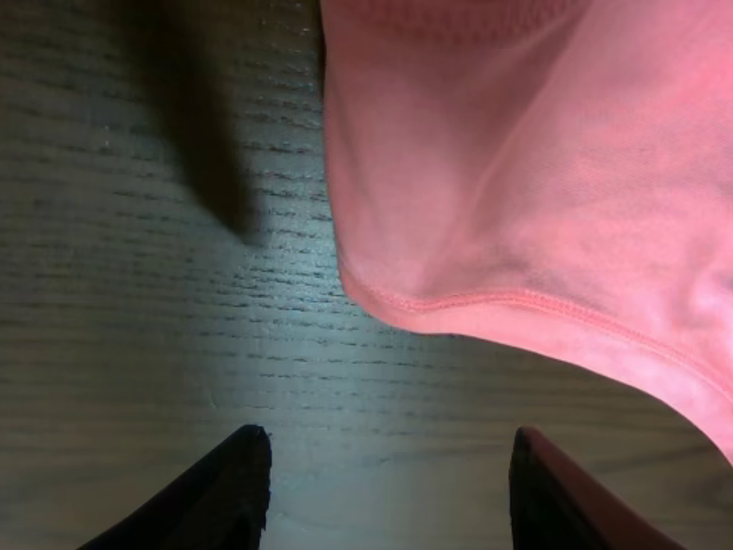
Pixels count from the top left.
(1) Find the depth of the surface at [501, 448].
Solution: 17.9 cm
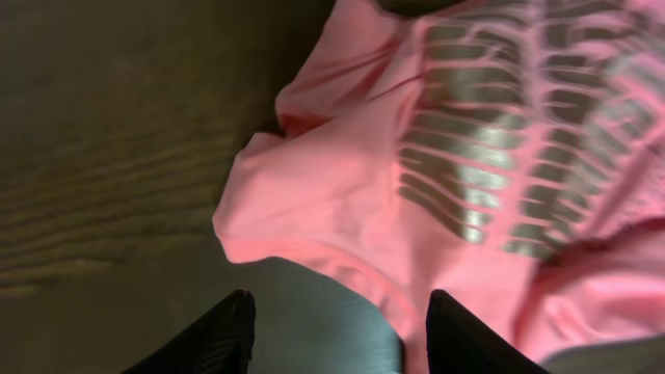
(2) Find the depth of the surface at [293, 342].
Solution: 24.5 cm
